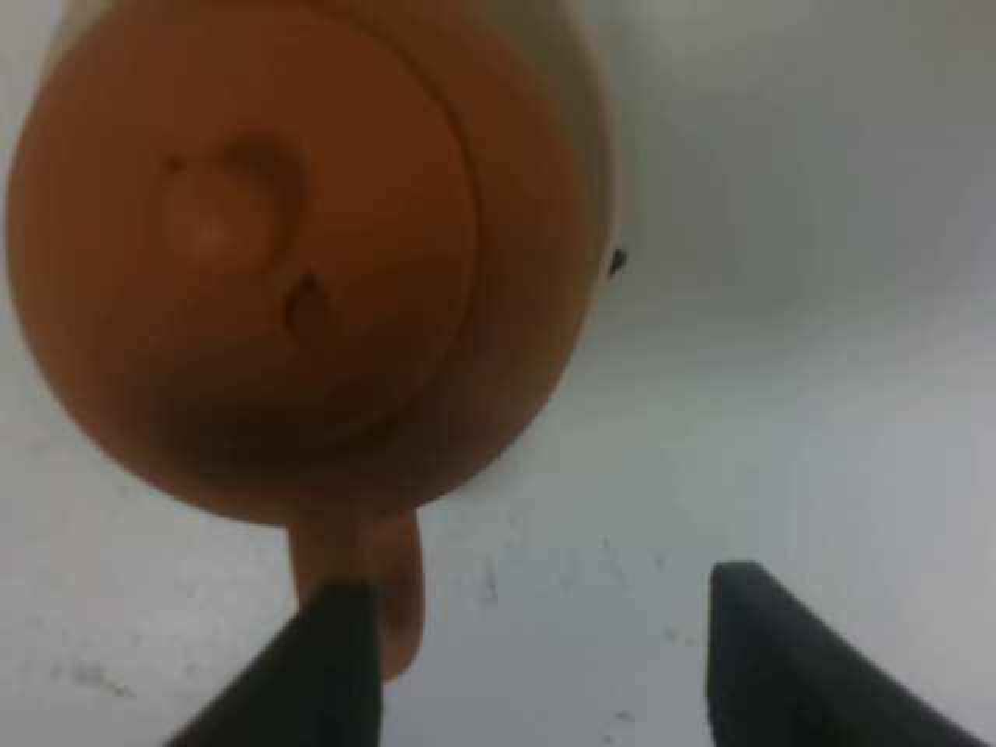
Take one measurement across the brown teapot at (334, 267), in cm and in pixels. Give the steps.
True span ≈ 7.9 cm
Edges: (68, 52), (529, 424)
Span in the image = √((529 - 68)² + (424 - 52)²) = 592 px
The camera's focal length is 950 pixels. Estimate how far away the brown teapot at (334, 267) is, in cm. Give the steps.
Depth = focal length × true span / span in the image = 950 × 7.9 / 592 = 12.7 cm
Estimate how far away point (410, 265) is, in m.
0.122
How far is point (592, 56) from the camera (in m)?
0.182
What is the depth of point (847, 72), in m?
0.183
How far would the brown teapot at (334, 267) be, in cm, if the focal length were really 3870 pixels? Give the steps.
Depth = focal length × true span / span in the image = 3870 × 7.9 / 592 = 51.6 cm
